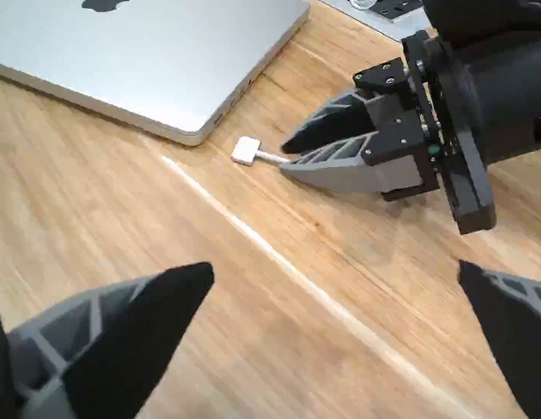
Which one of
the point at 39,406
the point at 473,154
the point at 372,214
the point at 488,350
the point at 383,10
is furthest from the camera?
the point at 383,10

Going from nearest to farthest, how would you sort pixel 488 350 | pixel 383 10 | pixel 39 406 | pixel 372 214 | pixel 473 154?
pixel 39 406
pixel 473 154
pixel 488 350
pixel 372 214
pixel 383 10

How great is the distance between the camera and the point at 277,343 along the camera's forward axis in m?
0.170

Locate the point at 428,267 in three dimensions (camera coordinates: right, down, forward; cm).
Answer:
(8.6, 3.4, 19.7)

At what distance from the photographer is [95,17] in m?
0.290

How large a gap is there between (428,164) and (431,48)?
0.059m

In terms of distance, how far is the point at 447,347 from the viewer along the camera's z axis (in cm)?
17.1

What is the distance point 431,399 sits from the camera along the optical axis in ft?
0.515

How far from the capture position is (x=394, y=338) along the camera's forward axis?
17.3 cm

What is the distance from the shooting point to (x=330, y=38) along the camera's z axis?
338mm

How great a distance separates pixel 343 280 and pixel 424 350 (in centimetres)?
5.2

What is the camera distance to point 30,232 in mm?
192

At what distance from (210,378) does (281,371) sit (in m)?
0.030

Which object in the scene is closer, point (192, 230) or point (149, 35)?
point (192, 230)

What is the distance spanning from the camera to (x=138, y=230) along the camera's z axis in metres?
0.198

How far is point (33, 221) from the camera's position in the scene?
0.196 meters

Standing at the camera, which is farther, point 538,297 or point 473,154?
point 473,154

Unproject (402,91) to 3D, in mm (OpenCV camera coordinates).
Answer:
(76, -68, 203)

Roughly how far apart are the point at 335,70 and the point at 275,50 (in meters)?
0.054

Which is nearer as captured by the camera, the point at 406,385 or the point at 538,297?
the point at 538,297

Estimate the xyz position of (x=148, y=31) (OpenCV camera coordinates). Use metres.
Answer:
(-0.098, -0.136, 0.282)

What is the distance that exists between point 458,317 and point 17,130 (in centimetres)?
28.2

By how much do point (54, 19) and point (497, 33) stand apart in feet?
1.048
